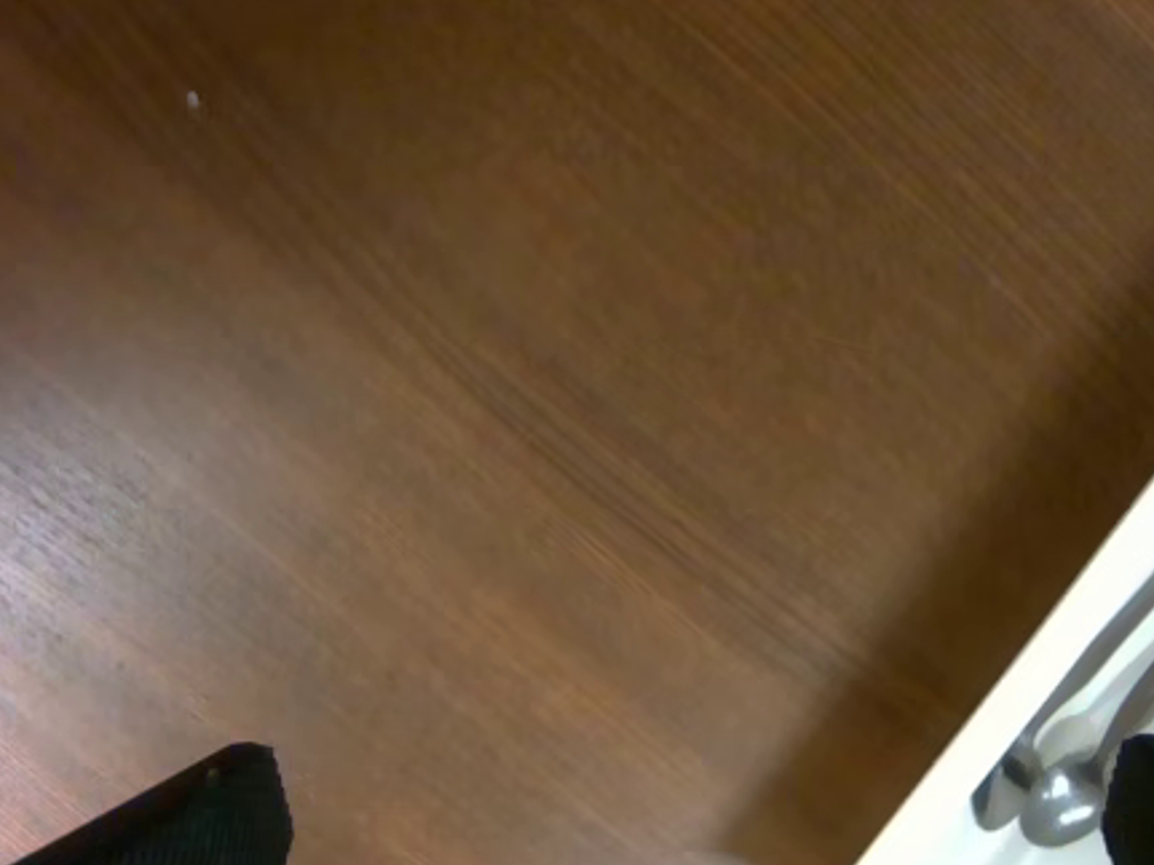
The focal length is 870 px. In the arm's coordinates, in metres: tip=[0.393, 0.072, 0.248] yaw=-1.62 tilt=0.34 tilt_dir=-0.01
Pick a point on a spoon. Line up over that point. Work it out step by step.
Spoon: at (1066, 799)
Going straight down, the gripper lands at: (712, 488)
Gap right in the image ≈ 0.146 m
Gap up in the image ≈ -0.126 m
Image right, in the arm's axes = (cos(yaw), sin(yaw)) = (cos(-1.62), sin(-1.62)) = (-0.049, -0.999)
Image up, in the arm's axes = (-sin(yaw), cos(yaw)) = (0.999, -0.049)
Move = gap right * image right + gap up * image up = 0.146 * (-0.049, -0.999) + (-0.126) * (0.999, -0.049) = (-0.133, -0.140) m
New position = tip + move = (0.393, 0.072) + (-0.133, -0.140) = (0.260, -0.068) m
Length of the move = sqrt((-0.133)^2 + (-0.140)^2) = 0.193 m
Already lined up (within 0.02 m)? 0.193 >= 0.02, so no
